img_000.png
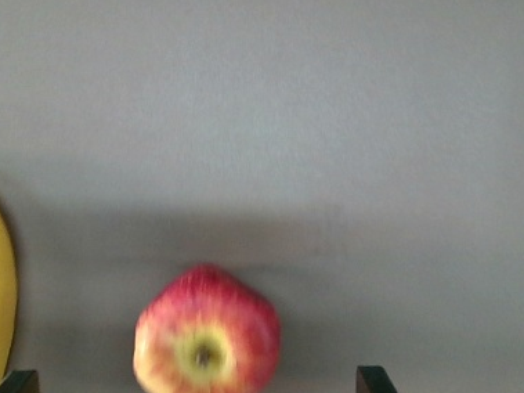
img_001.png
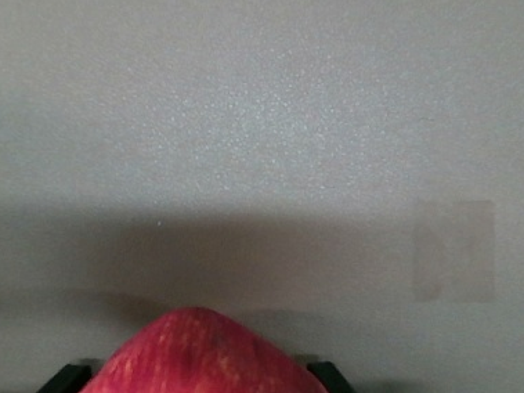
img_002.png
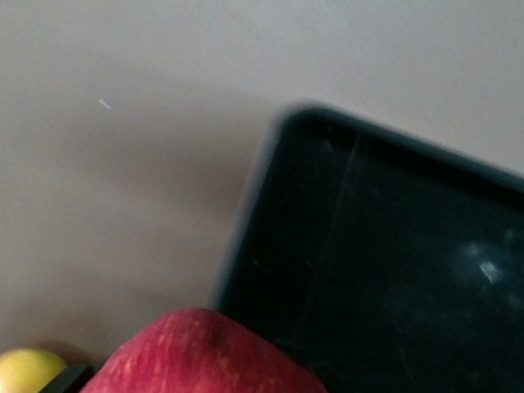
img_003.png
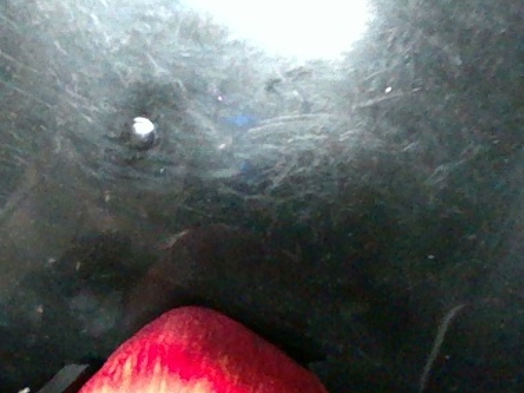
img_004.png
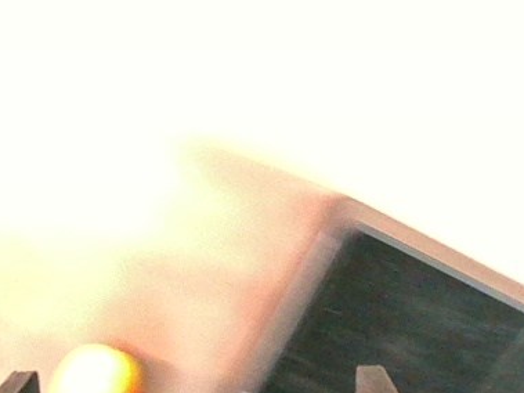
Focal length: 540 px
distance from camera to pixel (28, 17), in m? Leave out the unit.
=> 0.346
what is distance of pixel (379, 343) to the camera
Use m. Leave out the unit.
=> 0.391
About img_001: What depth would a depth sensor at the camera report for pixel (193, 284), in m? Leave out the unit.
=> 0.150
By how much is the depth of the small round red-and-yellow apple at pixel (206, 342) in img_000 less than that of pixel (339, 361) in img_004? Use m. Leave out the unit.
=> 0.140
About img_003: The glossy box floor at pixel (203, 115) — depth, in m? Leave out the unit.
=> 0.140
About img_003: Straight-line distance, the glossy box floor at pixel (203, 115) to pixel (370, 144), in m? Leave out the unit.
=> 0.045
